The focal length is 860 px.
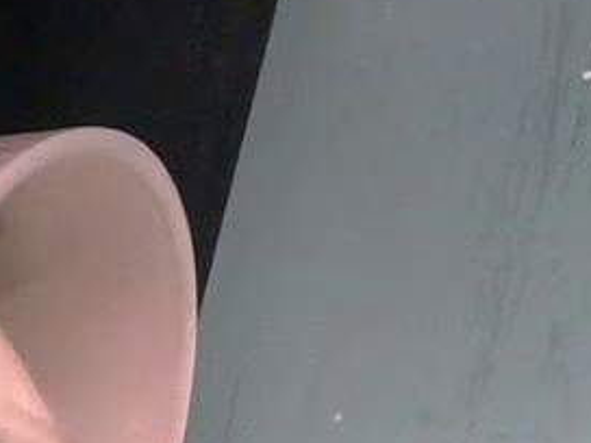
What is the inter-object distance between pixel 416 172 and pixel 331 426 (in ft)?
0.750

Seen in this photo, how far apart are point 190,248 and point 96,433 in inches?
2.37

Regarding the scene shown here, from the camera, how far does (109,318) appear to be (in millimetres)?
205

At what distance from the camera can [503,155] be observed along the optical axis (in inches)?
29.50

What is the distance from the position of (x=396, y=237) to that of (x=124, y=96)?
44.7 cm

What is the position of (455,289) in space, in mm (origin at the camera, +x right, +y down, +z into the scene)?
(130, 58, 727)

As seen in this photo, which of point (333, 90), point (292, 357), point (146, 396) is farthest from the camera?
point (333, 90)

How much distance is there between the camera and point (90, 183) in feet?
0.537

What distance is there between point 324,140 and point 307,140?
0.051ft

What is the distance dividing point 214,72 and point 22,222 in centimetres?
23.6

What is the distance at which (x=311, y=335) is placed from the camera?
0.737 m

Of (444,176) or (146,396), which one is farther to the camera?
(444,176)

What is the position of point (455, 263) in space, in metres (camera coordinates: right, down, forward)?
(0.130, 0.036, 0.732)

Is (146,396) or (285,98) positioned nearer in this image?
(146,396)

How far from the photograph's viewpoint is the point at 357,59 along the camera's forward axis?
79.4 centimetres

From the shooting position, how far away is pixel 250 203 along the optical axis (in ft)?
2.546

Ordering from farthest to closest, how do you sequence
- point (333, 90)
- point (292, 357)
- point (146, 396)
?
point (333, 90)
point (292, 357)
point (146, 396)

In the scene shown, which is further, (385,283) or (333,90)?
(333,90)

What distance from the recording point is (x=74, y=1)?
11.26 inches

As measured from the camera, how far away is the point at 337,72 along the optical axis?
2.605 feet

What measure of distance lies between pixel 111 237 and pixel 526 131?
615 mm

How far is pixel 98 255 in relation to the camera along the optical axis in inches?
7.56

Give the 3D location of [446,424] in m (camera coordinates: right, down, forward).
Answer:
(0.120, 0.165, 0.701)
